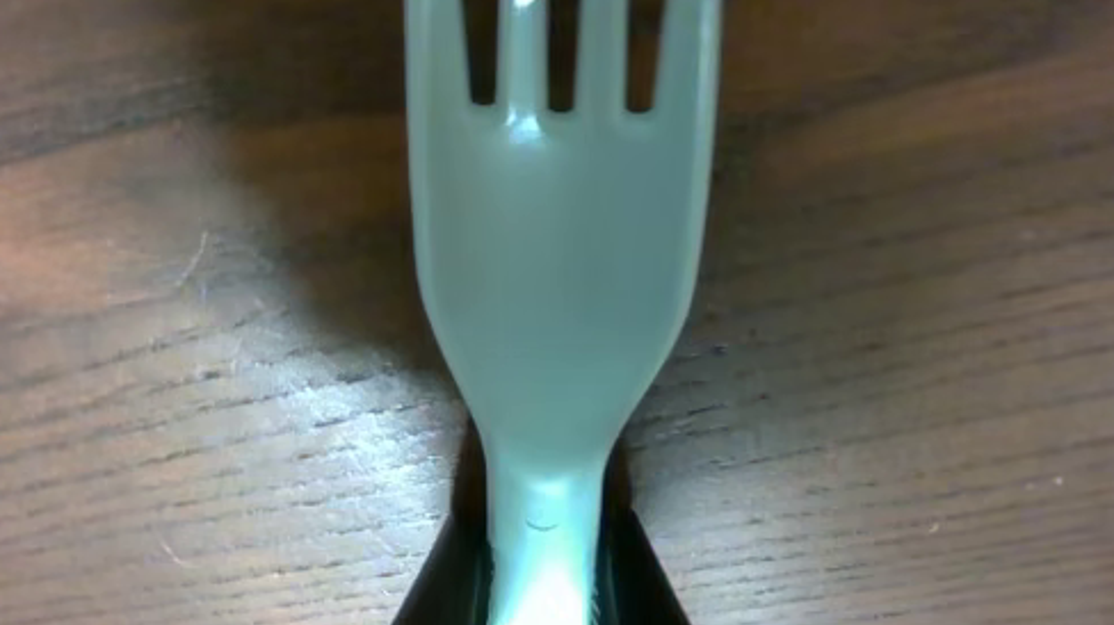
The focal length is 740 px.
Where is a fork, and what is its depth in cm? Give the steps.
Position in the image: (558, 197)
Opposite edges: (423, 298), (690, 298)
Size in pixels = 690 − 423 = 267 px
Actual size ≈ 2.6 cm
Depth = focal length × actual size / size in pixels = 740 × 2.6 / 267 = 7.2 cm
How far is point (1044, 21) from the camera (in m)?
0.059
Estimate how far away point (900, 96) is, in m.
0.063
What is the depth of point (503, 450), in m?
0.078
